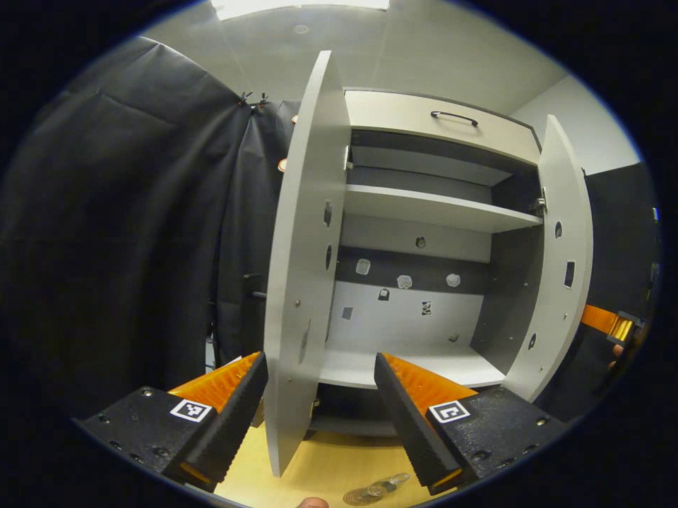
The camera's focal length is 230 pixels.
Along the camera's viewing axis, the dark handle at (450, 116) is 36.7 cm out.
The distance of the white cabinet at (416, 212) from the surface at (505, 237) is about 30.1 cm.
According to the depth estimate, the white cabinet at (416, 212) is 52.8 cm from the camera.
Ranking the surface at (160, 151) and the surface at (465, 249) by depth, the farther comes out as the surface at (465, 249).
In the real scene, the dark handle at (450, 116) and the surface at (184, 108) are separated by 68.8 cm, point to point.
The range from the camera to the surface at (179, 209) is 50.0 cm.
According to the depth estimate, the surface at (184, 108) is 39.1 cm from the camera.
